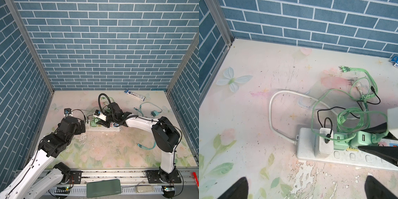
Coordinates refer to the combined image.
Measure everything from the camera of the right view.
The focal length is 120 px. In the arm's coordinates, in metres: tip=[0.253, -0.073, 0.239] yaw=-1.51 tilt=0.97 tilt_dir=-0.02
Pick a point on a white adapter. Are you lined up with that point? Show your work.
White adapter: pixel (322, 142)
Where the gripper would land if lowered straight down: (292, 183)
Error right in the picture ≈ 0.058 m
Error up in the picture ≈ 0.072 m
Picture right, in the arm's axes = (cos(yaw), sin(yaw)) = (cos(-1.51), sin(-1.51)) = (0.061, -0.998)
Picture up, in the arm's axes = (-sin(yaw), cos(yaw)) = (0.998, 0.061)
Move = error right × picture right + error up × picture up = 0.058 × (0.061, -0.998) + 0.072 × (0.998, 0.061) = (0.075, -0.053) m
Target = tip + move = (0.253, -0.073) + (0.075, -0.053) = (0.328, -0.126) m
Distance to move = √(0.075² + (-0.053)²) = 0.092 m
Lined up (within 0.02 m)? 0.092 ≥ 0.02, so no
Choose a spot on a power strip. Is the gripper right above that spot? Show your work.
Power strip: pixel (353, 157)
Where the gripper would land if lowered straight down: (292, 183)
Error right in the picture ≈ 0.152 m
Error up in the picture ≈ 0.053 m
Picture right, in the arm's axes = (cos(yaw), sin(yaw)) = (cos(-1.51), sin(-1.51)) = (0.061, -0.998)
Picture up, in the arm's axes = (-sin(yaw), cos(yaw)) = (0.998, 0.061)
Move = error right × picture right + error up × picture up = 0.152 × (0.061, -0.998) + 0.053 × (0.998, 0.061) = (0.062, -0.148) m
Target = tip + move = (0.253, -0.073) + (0.062, -0.148) = (0.315, -0.221) m
Distance to move = √(0.062² + (-0.148)²) = 0.160 m
Lined up (within 0.02 m)? 0.160 ≥ 0.02, so no
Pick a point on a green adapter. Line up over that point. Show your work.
Green adapter: pixel (339, 142)
Where the gripper would land if lowered straight down: (292, 183)
Error right in the picture ≈ 0.101 m
Error up in the picture ≈ 0.074 m
Picture right, in the arm's axes = (cos(yaw), sin(yaw)) = (cos(-1.51), sin(-1.51)) = (0.061, -0.998)
Picture up, in the arm's axes = (-sin(yaw), cos(yaw)) = (0.998, 0.061)
Move = error right × picture right + error up × picture up = 0.101 × (0.061, -0.998) + 0.074 × (0.998, 0.061) = (0.080, -0.096) m
Target = tip + move = (0.253, -0.073) + (0.080, -0.096) = (0.333, -0.169) m
Distance to move = √(0.080² + (-0.096)²) = 0.125 m
Lined up before the move (within 0.02 m)? 0.125 ≥ 0.02, so no
